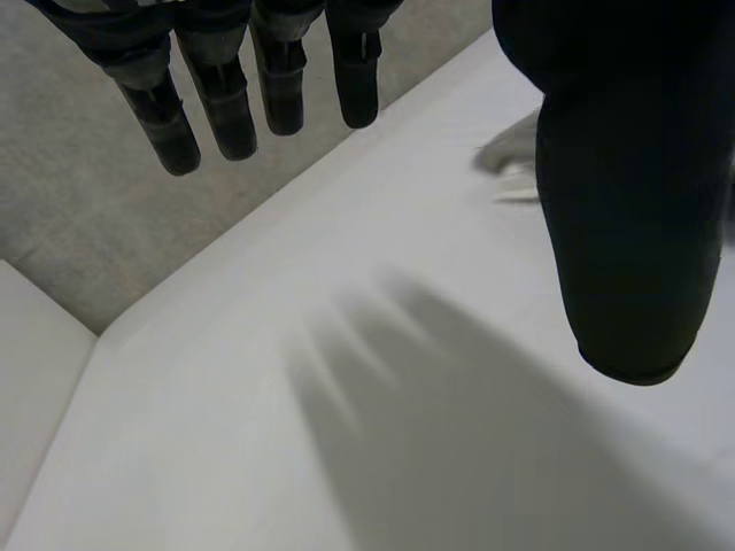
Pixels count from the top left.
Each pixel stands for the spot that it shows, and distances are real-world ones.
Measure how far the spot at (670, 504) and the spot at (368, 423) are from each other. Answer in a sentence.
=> It's about 4 inches.
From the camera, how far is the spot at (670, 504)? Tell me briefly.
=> 5 inches, roughly.
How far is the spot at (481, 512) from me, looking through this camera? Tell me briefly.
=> Roughly 6 inches.
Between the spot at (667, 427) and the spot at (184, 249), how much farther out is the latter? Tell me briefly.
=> Estimated 21 inches.
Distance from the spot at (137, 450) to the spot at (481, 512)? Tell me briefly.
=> approx 10 inches
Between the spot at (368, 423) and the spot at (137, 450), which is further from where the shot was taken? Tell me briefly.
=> The spot at (137, 450), I'd say.
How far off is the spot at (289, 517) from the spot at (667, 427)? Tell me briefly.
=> roughly 6 inches
